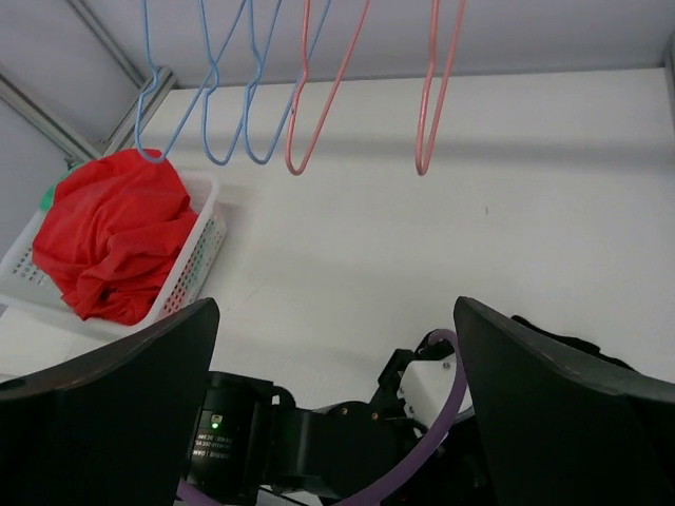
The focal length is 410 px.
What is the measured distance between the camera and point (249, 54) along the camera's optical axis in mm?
861

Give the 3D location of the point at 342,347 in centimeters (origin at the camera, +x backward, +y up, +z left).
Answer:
(-53.9, -11.6, -0.5)

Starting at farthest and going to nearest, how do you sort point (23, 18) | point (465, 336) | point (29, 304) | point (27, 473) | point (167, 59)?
point (167, 59)
point (23, 18)
point (29, 304)
point (465, 336)
point (27, 473)

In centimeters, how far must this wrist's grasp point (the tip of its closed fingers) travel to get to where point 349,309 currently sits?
41.8

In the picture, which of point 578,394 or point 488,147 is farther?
point 488,147

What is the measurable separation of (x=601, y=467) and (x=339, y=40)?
0.836 m

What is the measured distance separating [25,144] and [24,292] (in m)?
0.291

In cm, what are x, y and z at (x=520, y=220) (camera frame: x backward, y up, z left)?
(-55.8, 5.1, -24.8)

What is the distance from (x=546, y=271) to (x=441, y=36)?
17.92 inches

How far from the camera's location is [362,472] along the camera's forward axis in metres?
0.238

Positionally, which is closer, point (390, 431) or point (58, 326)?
point (390, 431)

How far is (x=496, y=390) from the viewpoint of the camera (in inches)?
4.42

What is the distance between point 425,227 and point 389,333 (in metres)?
0.167

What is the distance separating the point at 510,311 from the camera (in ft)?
1.645

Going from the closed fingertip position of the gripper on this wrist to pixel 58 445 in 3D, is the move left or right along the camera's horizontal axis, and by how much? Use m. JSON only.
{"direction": "left", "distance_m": 0.044}

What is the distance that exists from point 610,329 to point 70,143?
0.937 metres

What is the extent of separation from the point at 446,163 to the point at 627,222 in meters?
0.255

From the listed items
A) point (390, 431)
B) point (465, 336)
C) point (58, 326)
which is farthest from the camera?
point (58, 326)

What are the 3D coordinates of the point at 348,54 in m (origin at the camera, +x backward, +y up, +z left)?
(-0.771, 0.385, -0.018)

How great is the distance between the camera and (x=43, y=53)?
0.817m

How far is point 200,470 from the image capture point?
0.257 meters

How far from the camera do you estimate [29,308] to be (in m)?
0.597

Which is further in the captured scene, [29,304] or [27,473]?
[29,304]

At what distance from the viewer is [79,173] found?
2.135 feet

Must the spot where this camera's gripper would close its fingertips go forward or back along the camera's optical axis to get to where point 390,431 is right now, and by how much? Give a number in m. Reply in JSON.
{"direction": "forward", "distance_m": 0.106}

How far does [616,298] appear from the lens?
18.69 inches

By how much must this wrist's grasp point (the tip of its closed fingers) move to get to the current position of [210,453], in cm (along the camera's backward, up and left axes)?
(-11.2, -10.8, 8.1)
